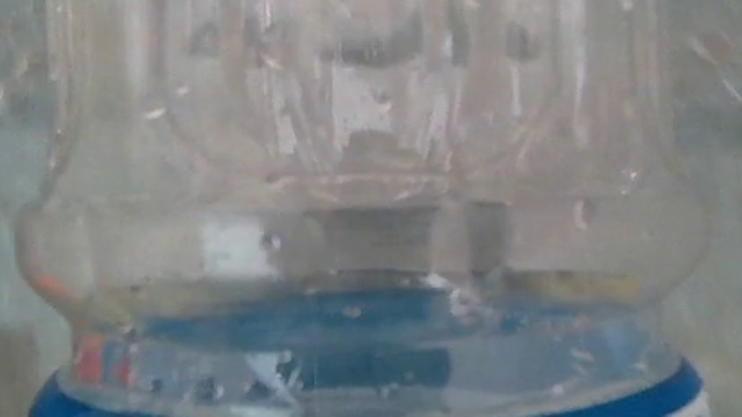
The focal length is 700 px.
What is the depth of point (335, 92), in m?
0.116
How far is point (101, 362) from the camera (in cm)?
6.4
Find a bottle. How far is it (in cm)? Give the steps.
Location: (360, 232)
Edges: (20, 219), (703, 219)
Size in pixels = 703 - 20 = 683 px
True size ≈ 11.4 cm
Depth = focal length * true size / size in pixels = 700 * 11.4 / 683 = 11.7 cm
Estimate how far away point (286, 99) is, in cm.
11.7
